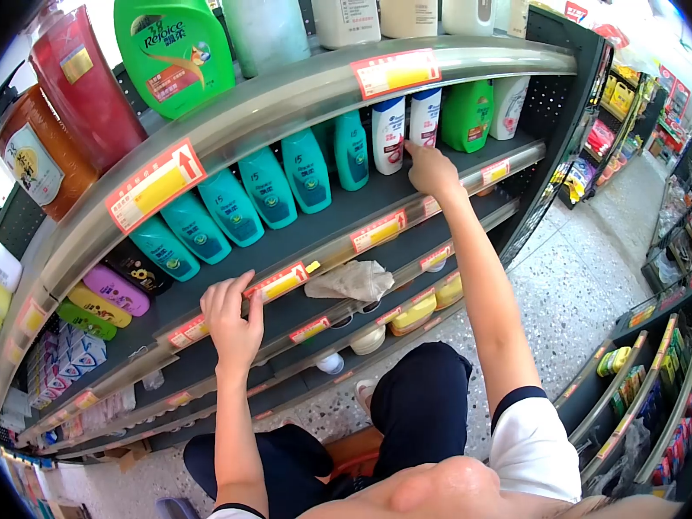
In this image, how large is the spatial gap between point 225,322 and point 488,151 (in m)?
0.571

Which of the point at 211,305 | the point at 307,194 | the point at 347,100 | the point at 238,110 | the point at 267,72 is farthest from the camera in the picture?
the point at 307,194

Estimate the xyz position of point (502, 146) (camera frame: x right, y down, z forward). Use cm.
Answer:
(35.7, -26.2, 49.3)

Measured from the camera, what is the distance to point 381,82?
0.651 feet

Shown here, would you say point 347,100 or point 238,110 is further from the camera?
point 347,100

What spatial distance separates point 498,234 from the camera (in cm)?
77.3

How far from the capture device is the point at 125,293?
0.336m

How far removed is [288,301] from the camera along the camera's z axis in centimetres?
61.4

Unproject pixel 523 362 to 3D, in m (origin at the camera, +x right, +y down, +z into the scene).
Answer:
(0.207, 0.120, 0.243)

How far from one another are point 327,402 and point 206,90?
1297 mm

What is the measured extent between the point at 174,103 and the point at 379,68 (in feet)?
0.667

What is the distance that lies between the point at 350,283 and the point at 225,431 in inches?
14.88

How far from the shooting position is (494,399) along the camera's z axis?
25.1 centimetres

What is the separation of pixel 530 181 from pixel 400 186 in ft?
1.489

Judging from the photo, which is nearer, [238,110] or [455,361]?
[238,110]

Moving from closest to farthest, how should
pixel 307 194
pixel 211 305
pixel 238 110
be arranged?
pixel 238 110 → pixel 211 305 → pixel 307 194

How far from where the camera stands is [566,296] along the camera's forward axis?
4.102 feet

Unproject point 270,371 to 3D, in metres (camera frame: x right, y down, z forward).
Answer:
(-0.251, 0.368, 0.800)

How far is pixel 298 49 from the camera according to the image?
0.725 feet

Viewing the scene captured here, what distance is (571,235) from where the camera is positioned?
56.88 inches

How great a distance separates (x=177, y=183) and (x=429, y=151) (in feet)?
1.120

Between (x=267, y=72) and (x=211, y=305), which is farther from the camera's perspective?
(x=211, y=305)

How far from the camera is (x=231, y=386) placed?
309mm
